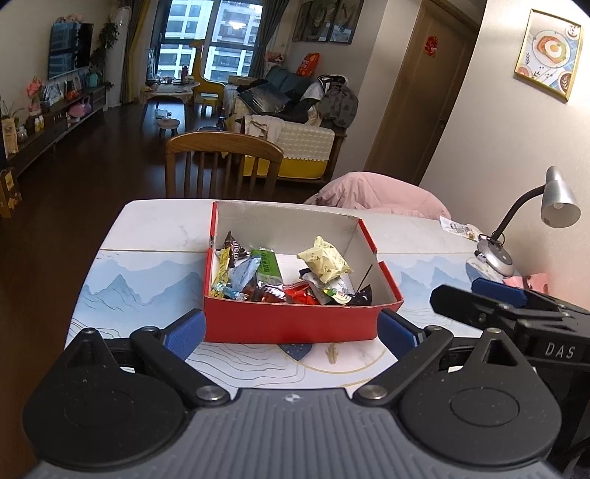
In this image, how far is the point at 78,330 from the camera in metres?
0.31

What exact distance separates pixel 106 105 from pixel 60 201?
2.79 metres

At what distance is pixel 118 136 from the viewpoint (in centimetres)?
262.0

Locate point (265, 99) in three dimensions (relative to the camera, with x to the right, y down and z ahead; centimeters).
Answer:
(-25.4, -139.2, 237.0)

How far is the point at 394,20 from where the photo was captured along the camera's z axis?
1523 mm

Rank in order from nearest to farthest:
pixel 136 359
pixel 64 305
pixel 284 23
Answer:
pixel 136 359 → pixel 64 305 → pixel 284 23

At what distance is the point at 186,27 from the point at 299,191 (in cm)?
392.2

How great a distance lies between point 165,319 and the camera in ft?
1.25

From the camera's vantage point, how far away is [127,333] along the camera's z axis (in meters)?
0.34

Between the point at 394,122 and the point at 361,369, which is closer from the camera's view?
the point at 361,369

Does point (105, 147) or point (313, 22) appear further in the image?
point (313, 22)

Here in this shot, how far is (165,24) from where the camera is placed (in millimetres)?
3182

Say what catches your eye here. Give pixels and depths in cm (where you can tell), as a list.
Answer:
- wooden chair (222,143): 97.6 cm
- pink-draped chair (379,195): 96.4 cm
- red cardboard box (291,324): 36.4 cm
- grey desk lamp (558,201)
- small snack packet (459,227): 88.8 cm
- pale yellow crumpled packet (325,259): 42.7 cm

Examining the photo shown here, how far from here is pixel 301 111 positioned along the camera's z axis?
207.6cm

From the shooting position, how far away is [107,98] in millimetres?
3227

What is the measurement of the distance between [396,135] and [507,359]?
264.2cm

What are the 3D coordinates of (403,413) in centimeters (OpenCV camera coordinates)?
(2.5, 3.8, 5.0)

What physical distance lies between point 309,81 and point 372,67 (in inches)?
35.84
